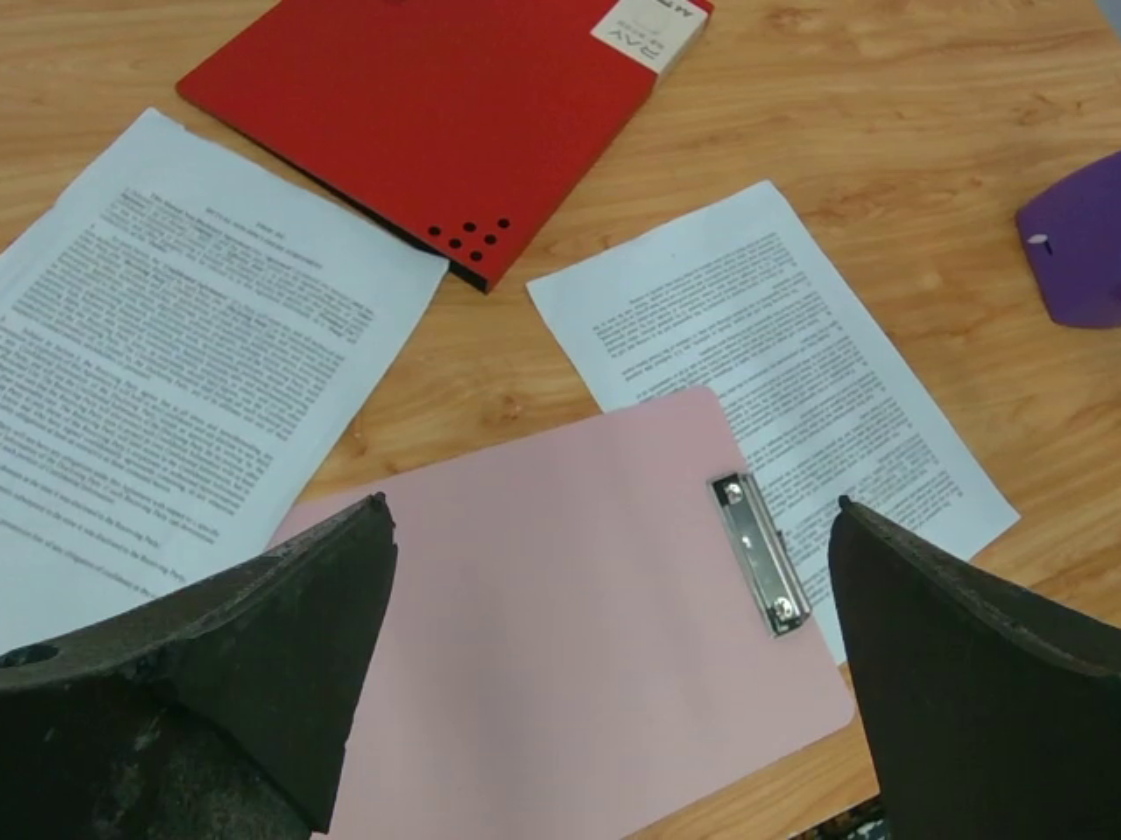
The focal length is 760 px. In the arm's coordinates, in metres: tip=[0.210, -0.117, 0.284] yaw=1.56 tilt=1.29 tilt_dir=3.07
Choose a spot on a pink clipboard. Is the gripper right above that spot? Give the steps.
Pink clipboard: at (585, 690)
Where the gripper would land: (493, 655)
Offset right in the picture ≈ 0.050 m
Offset up in the picture ≈ -0.016 m
Picture right, in the arm's axes = (cos(yaw), sin(yaw)) = (cos(1.56), sin(1.56)) = (0.011, 1.000)
Picture up, in the arm's axes = (-sin(yaw), cos(yaw)) = (-1.000, 0.011)
Move = offset right × picture right + offset up × picture up = 0.050 × (0.011, 1.000) + (-0.016) × (-1.000, 0.011) = (0.017, 0.050) m
New position = tip + move = (0.210, -0.117) + (0.017, 0.050) = (0.227, -0.067) m
Length of the move = √(0.017² + 0.050²) = 0.053 m
Lined up (within 0.02 m)? 0.053 ≥ 0.02, so no
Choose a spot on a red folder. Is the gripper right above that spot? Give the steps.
Red folder: at (447, 105)
Where the gripper would land: (493, 655)
Offset right in the picture ≈ -0.059 m
Offset up in the picture ≈ 0.344 m
Picture right, in the arm's axes = (cos(yaw), sin(yaw)) = (cos(1.56), sin(1.56)) = (0.011, 1.000)
Picture up, in the arm's axes = (-sin(yaw), cos(yaw)) = (-1.000, 0.011)
Move = offset right × picture right + offset up × picture up = -0.059 × (0.011, 1.000) + 0.344 × (-1.000, 0.011) = (-0.345, -0.055) m
New position = tip + move = (0.210, -0.117) + (-0.345, -0.055) = (-0.135, -0.172) m
Length of the move = √((-0.345)² + (-0.055)²) = 0.349 m
Lined up (within 0.02 m)? 0.349 ≥ 0.02, so no
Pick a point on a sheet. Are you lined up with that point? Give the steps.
Sheet: at (105, 415)
Where the gripper would land: (493, 655)
Offset right in the picture ≈ -0.212 m
Offset up in the picture ≈ 0.112 m
Picture right, in the arm's axes = (cos(yaw), sin(yaw)) = (cos(1.56), sin(1.56)) = (0.011, 1.000)
Picture up, in the arm's axes = (-sin(yaw), cos(yaw)) = (-1.000, 0.011)
Move = offset right × picture right + offset up × picture up = -0.212 × (0.011, 1.000) + 0.112 × (-1.000, 0.011) = (-0.114, -0.211) m
New position = tip + move = (0.210, -0.117) + (-0.114, -0.211) = (0.096, -0.328) m
Length of the move = √((-0.114)² + (-0.211)²) = 0.240 m
Lined up (within 0.02 m)? 0.240 ≥ 0.02, so no
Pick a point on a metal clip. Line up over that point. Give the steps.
Metal clip: at (766, 564)
Where the gripper would land: (493, 655)
Offset right in the picture ≈ 0.155 m
Offset up in the picture ≈ 0.057 m
Picture right, in the arm's axes = (cos(yaw), sin(yaw)) = (cos(1.56), sin(1.56)) = (0.011, 1.000)
Picture up, in the arm's axes = (-sin(yaw), cos(yaw)) = (-1.000, 0.011)
Move = offset right × picture right + offset up × picture up = 0.155 × (0.011, 1.000) + 0.057 × (-1.000, 0.011) = (-0.055, 0.156) m
New position = tip + move = (0.210, -0.117) + (-0.055, 0.156) = (0.155, 0.039) m
Length of the move = √((-0.055)² + 0.156²) = 0.165 m
Lined up before the move (within 0.02 m)? 0.165 ≥ 0.02, so no
